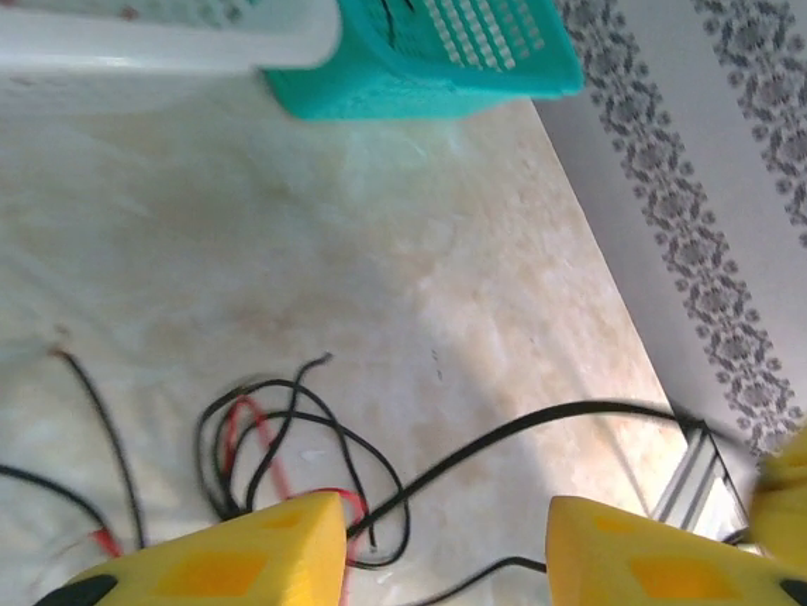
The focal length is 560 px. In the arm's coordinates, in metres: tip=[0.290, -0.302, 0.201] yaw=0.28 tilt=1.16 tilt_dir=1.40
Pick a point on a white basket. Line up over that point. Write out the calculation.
White basket: pixel (89, 44)
Where the gripper would land: (95, 577)
Gap right in the picture ≈ -0.073 m
Gap up in the picture ≈ 0.131 m
Picture right, in the arm's axes = (cos(yaw), sin(yaw)) = (cos(0.28), sin(0.28)) = (0.961, 0.276)
Picture up, in the arm's axes = (-sin(yaw), cos(yaw)) = (-0.276, 0.961)
Move = gap right × picture right + gap up × picture up = -0.073 × (0.961, 0.276) + 0.131 × (-0.276, 0.961) = (-0.106, 0.106) m
New position = tip + move = (0.290, -0.302) + (-0.106, 0.106) = (0.184, -0.196) m
Distance to move = √((-0.106)² + 0.106²) = 0.150 m
Lined up before the move (within 0.02 m)? 0.150 ≥ 0.02, so no
